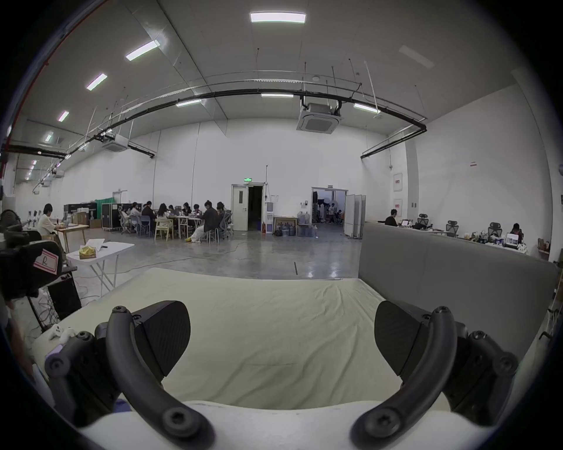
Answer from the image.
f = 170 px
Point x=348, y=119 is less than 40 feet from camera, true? yep
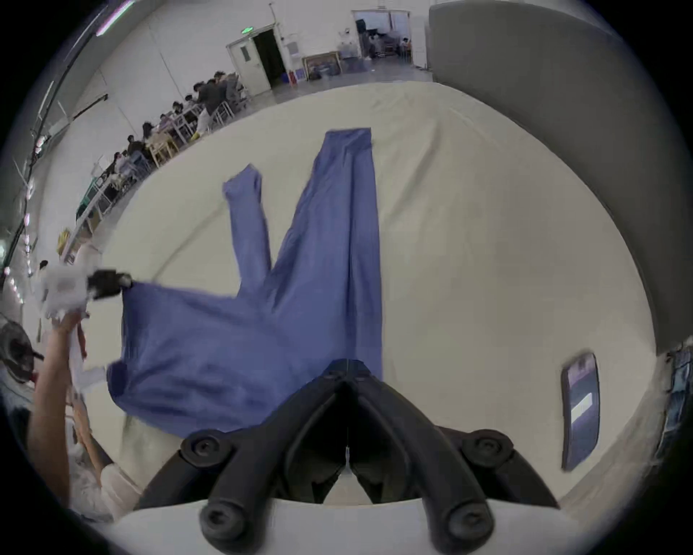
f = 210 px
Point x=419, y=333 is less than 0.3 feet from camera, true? nope
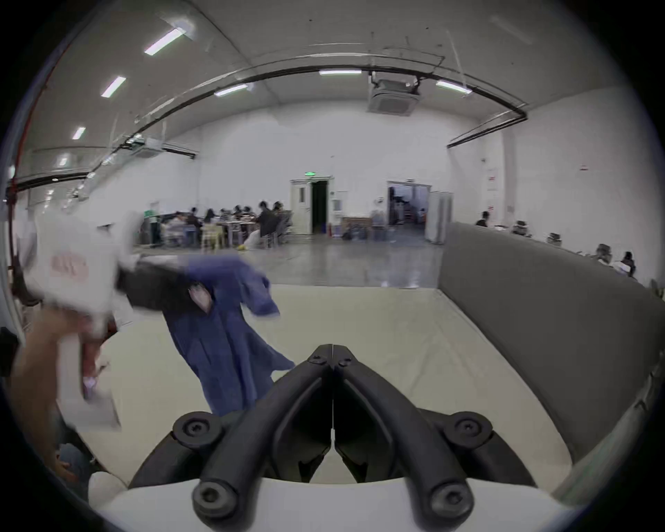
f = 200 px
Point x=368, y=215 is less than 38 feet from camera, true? yep
